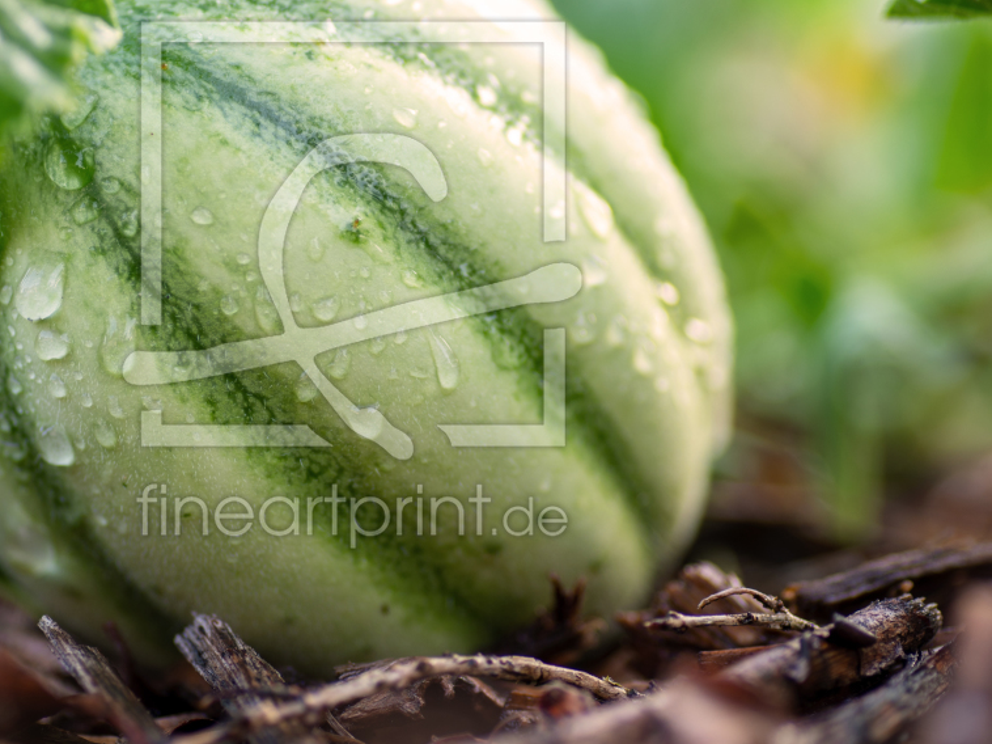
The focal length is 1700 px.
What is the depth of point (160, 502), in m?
0.287
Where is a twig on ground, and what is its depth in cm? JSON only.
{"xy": [385, 684], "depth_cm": 25.5}
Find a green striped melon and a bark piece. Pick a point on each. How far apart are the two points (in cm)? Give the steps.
Green striped melon: pixel (338, 275), depth ~ 28.1 cm
Bark piece: pixel (839, 652), depth ~ 27.3 cm
Gap across the image ~ 10.1 cm
Depth gap = 28.1 - 27.3 = 0.8 cm
Total distance = sqrt(gap across the image**2 + depth gap**2) = sqrt(10.1**2 + 0.8**2) = 10.1 cm
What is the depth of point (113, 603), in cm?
30.7
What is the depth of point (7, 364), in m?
0.289
